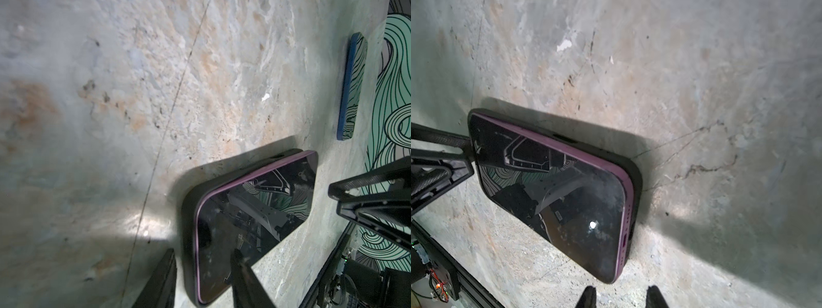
Prompt: Which way, and how far, should the hand shift sideways to be centered on the black phone case seen at (635, 177) (cm)? Just the number. Use signs: + is left.
Response: -1.0

Prompt: Please report the up or down distance, in the wrist camera image, between the gripper's pointing line and the black phone case seen at (635, 177). Give it in cm. Just the number. Count up as positive.
Response: +4.1

Prompt: What's the along-axis gap between the gripper tips and the black phone case seen at (635, 177) (cm)? Just the number.
Response: 3.4

